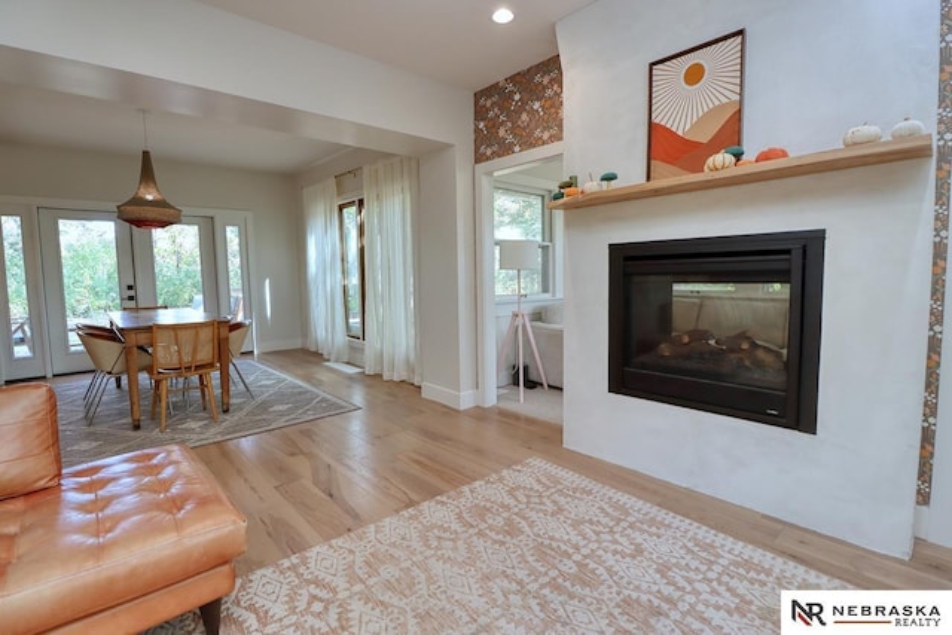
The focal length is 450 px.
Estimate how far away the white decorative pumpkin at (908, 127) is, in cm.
167.4
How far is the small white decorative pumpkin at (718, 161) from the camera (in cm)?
209.0
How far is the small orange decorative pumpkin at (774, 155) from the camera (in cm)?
196.9
